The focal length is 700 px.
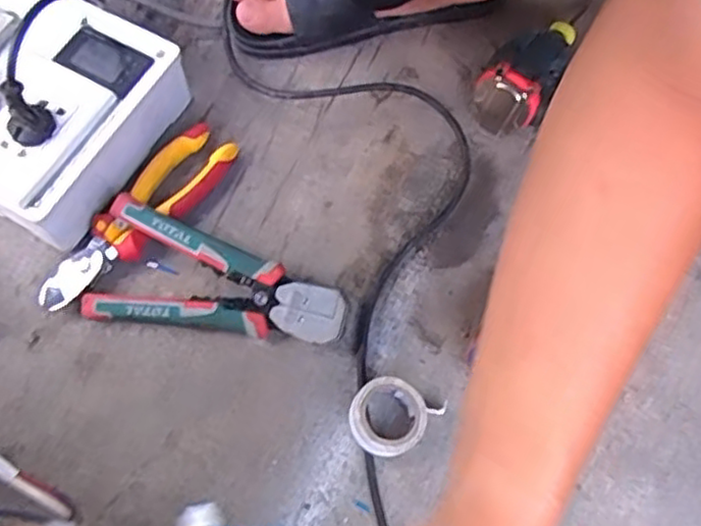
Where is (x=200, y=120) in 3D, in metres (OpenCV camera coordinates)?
(-0.138, -0.130, 0.643)

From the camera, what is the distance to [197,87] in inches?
25.85

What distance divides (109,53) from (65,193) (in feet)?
0.445

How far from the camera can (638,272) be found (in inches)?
12.21

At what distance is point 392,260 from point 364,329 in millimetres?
64

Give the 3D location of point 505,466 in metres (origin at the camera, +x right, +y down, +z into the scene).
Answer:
(0.066, 0.087, 0.299)

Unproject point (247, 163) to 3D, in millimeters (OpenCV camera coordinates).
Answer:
(-91, -88, 619)

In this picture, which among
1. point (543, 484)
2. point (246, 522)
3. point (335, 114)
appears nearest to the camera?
point (543, 484)

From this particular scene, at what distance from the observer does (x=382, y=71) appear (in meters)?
0.658

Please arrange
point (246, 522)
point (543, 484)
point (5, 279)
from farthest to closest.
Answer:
point (5, 279) > point (246, 522) > point (543, 484)

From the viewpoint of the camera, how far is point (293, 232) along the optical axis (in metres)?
0.597

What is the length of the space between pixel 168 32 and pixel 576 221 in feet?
1.673

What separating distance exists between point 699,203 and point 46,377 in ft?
1.561

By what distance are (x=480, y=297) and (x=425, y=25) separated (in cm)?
27.5

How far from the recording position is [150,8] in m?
0.694

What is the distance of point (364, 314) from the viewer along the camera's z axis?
0.568 meters

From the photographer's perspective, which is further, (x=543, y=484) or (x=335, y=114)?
(x=335, y=114)

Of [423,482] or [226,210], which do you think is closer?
[423,482]

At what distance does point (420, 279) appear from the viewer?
577 millimetres

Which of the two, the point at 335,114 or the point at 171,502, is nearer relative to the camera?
the point at 171,502

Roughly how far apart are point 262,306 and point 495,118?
0.833 feet

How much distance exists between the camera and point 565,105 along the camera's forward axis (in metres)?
0.347

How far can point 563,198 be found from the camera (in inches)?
12.83
